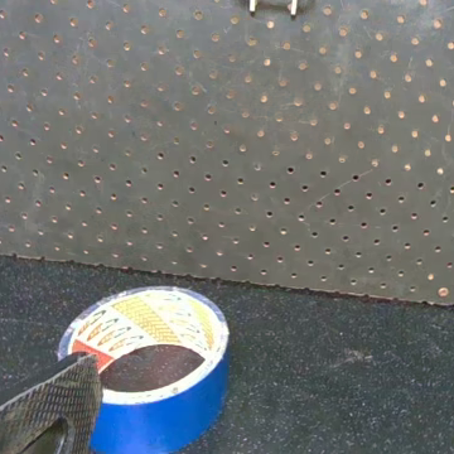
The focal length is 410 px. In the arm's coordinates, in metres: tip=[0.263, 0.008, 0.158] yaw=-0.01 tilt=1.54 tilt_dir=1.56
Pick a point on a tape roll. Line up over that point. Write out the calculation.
Tape roll: pixel (159, 322)
Where the gripper would land: below the image
Offset right in the image ~ -0.076 m
Offset up in the image ~ 0.137 m
Image right, in the arm's axes = (cos(yaw), sin(yaw)) = (cos(-0.01), sin(-0.01)) = (1.000, -0.010)
Image up, in the arm's axes = (-sin(yaw), cos(yaw)) = (0.010, 1.000)
Move = offset right * image right + offset up * image up = -0.076 * (1.000, -0.010) + 0.137 * (0.010, 1.000) = (-0.075, 0.138) m
Goal = tip + move = (0.263, 0.008) + (-0.075, 0.138) = (0.188, 0.146) m
Distance to move = sqrt((-0.075)**2 + 0.138**2) = 0.157 m
Lined up to begin with (within 0.02 m)? 0.157 >= 0.02, so no
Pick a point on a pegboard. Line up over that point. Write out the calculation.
Pegboard: pixel (423, 150)
Where the gripper would land: below the image
Offset right in the image ~ 0.102 m
Offset up in the image ~ 0.235 m
Image right, in the arm's axes = (cos(yaw), sin(yaw)) = (cos(-0.01), sin(-0.01)) = (1.000, -0.010)
Image up, in the arm's axes = (-sin(yaw), cos(yaw)) = (0.010, 1.000)
Move = offset right * image right + offset up * image up = 0.102 * (1.000, -0.010) + 0.235 * (0.010, 1.000) = (0.104, 0.234) m
Goal = tip + move = (0.263, 0.008) + (0.104, 0.234) = (0.367, 0.242) m
Distance to move = sqrt(0.104**2 + 0.234**2) = 0.256 m
Lined up to begin with (within 0.02 m)? 0.256 >= 0.02, so no
